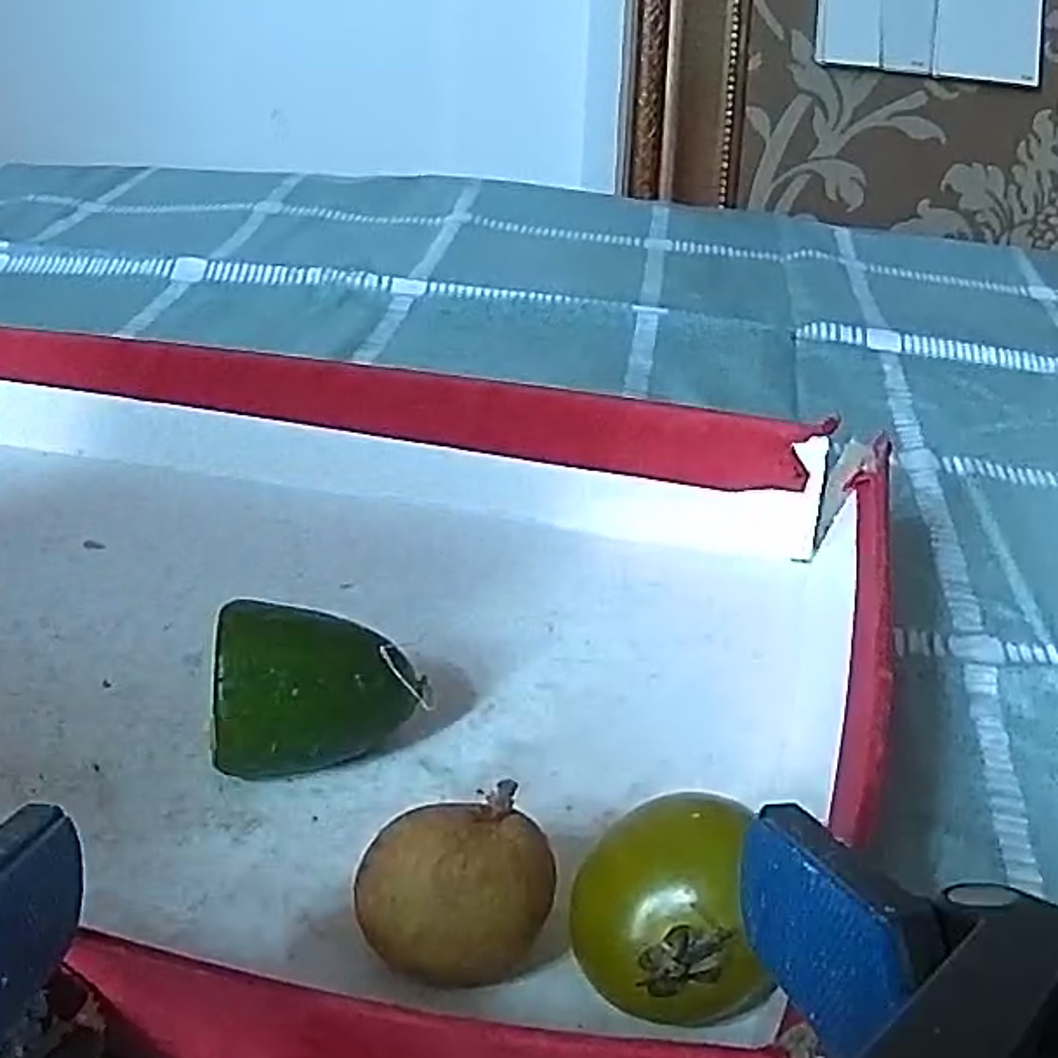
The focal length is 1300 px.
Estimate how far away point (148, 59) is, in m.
0.855
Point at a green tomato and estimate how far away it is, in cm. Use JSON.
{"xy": [662, 947], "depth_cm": 16.9}
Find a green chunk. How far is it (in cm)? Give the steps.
Position in the image: (304, 688)
Edges: (214, 688), (426, 696)
Span in the image = sqrt((426 - 214)**2 + (696 - 688)**2) = 212 px
Real span ~ 3.9 cm
Depth = focal length * real span / span in the image = 1300 * 3.9 / 212 = 23.9 cm
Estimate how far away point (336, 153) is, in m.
0.892
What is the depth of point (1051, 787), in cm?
23.1
